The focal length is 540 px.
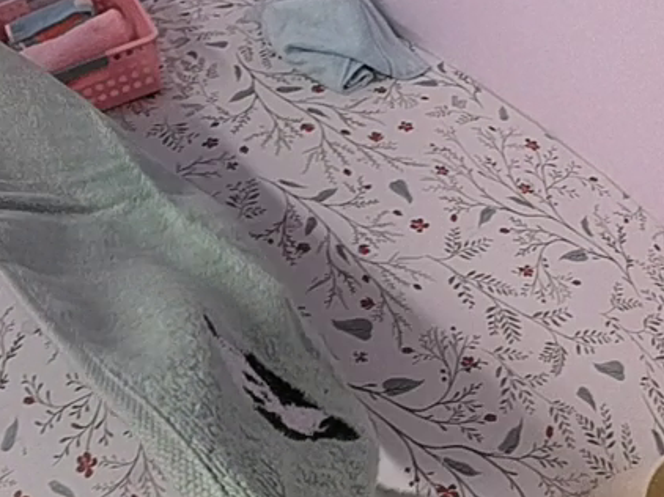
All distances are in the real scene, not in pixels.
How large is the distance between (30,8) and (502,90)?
0.674 m

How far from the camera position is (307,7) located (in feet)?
1.934

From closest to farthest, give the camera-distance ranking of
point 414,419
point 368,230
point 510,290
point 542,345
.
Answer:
point 414,419 → point 542,345 → point 510,290 → point 368,230

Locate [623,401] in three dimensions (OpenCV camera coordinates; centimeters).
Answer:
(24.6, 12.1, 39.1)

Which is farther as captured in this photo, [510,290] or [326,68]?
[326,68]

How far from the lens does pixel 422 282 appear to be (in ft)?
1.493

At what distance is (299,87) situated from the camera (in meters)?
0.621

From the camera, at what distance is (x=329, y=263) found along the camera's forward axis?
0.463 m

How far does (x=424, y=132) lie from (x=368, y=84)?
0.104 m

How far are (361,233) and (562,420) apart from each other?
0.778 feet

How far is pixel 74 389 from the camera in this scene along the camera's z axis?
14.87 inches

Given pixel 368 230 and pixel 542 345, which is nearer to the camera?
pixel 542 345

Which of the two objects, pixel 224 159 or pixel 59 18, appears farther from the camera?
pixel 59 18

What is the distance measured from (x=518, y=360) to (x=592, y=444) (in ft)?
0.301

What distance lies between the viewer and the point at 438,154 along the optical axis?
555mm

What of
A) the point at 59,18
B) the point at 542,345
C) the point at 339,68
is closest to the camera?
the point at 542,345

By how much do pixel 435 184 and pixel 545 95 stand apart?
18.8 centimetres

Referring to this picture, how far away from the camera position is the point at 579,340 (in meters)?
0.425

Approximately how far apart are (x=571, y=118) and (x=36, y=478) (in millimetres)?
626

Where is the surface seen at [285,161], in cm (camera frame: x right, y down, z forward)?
(-4.6, -8.9, 54.0)

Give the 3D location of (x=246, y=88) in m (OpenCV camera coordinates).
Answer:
(-0.099, -0.192, 0.617)

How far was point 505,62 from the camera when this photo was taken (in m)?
0.590

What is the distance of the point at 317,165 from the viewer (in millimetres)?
537
